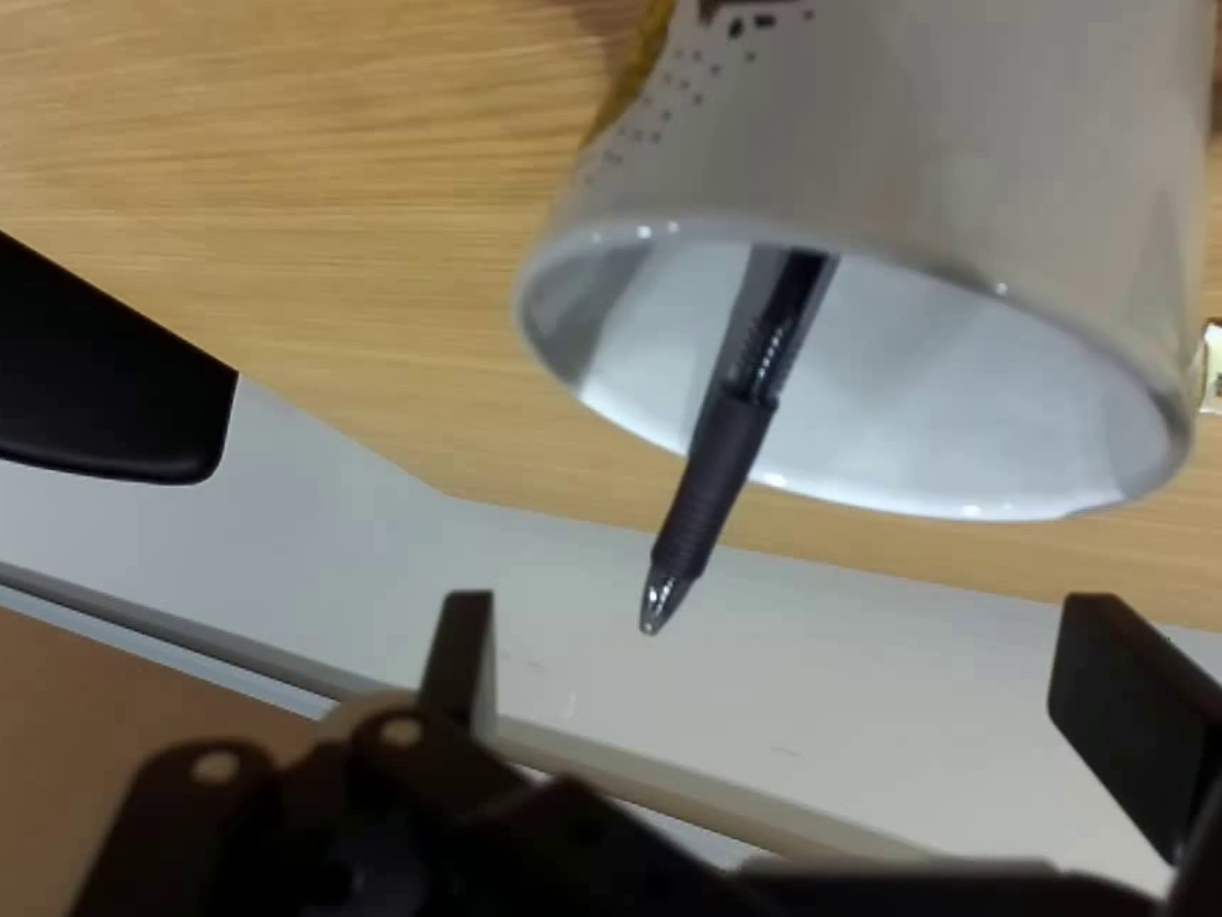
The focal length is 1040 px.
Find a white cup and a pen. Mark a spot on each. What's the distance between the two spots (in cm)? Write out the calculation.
White cup: at (1019, 154), depth ≈ 11.4 cm
Pen: at (716, 460), depth ≈ 17.8 cm
Offset in the image plane ≈ 3.9 cm
Depth offset = 17.8 − 11.4 = 6.4 cm
Distance = √(offset in the image plane² + depth offset²) = √(3.9² + 6.4²) = 7.5 cm
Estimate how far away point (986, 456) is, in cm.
17.1
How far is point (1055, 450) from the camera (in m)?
0.158
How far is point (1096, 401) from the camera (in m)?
0.143
